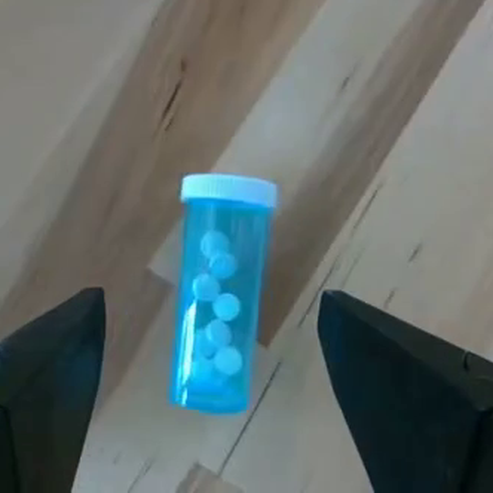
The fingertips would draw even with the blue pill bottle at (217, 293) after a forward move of 2.4 centimeters.
